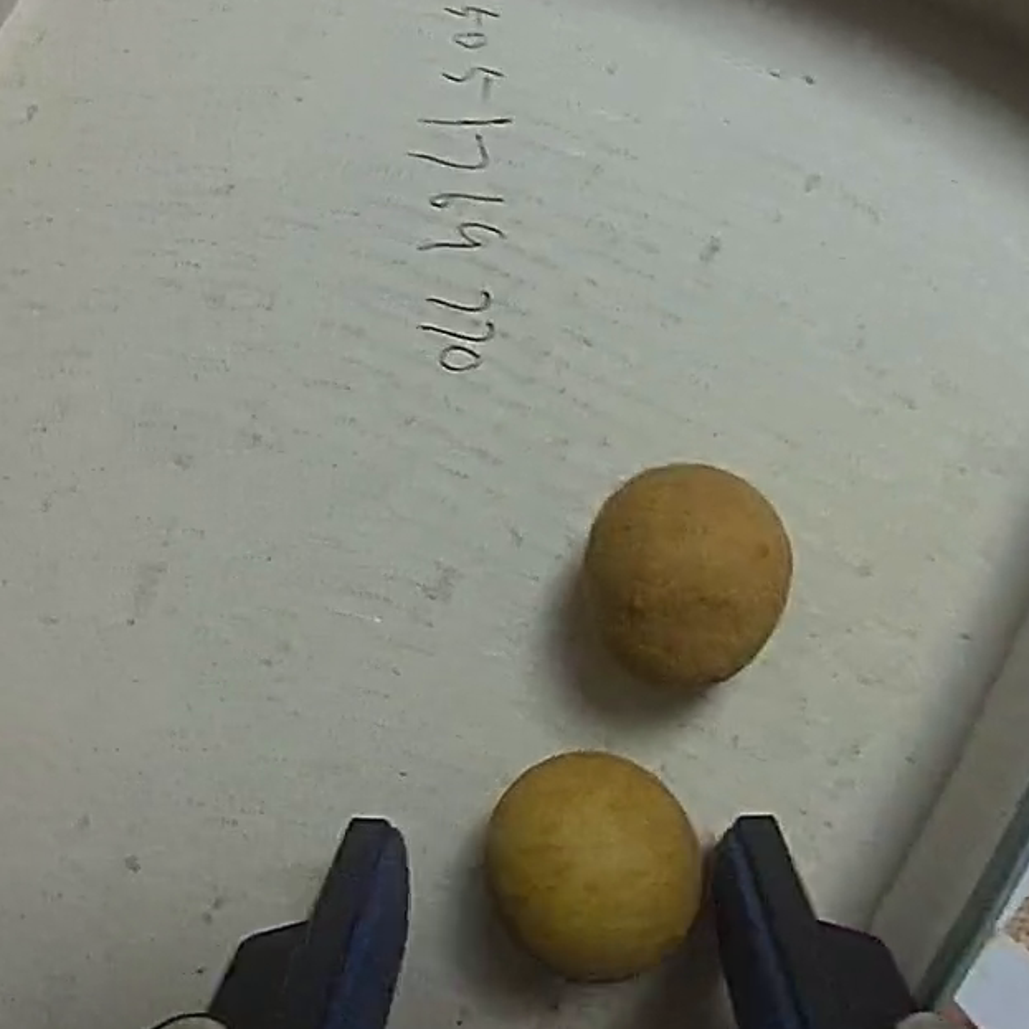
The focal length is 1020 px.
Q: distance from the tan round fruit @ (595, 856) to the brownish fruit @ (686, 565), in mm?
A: 33 millimeters
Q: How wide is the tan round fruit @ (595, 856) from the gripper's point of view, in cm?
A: 2.4 centimeters
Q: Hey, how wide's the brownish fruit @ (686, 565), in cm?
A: 2.3 centimeters
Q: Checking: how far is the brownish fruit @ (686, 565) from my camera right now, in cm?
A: 10.9 centimeters
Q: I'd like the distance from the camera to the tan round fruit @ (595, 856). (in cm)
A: 10.9 centimeters
